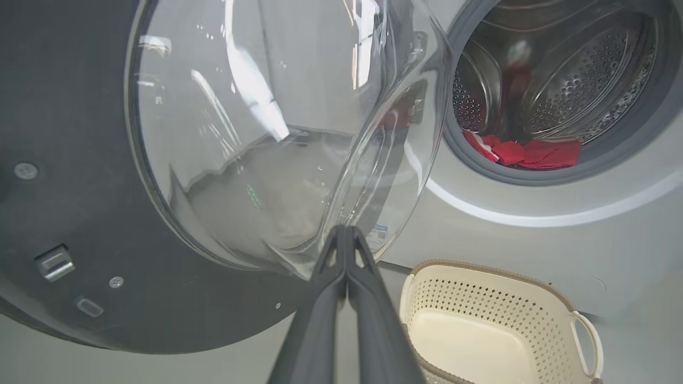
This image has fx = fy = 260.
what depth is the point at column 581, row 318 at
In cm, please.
Looks like 39.2 cm.
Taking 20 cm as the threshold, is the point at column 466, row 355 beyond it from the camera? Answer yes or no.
Yes
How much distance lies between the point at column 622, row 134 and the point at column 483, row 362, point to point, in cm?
~42.6 cm
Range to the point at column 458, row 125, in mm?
432 mm from the camera.
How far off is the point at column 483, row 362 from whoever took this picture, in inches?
Estimated at 18.0 in.
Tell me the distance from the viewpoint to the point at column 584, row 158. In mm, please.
I'd estimate 387 mm.
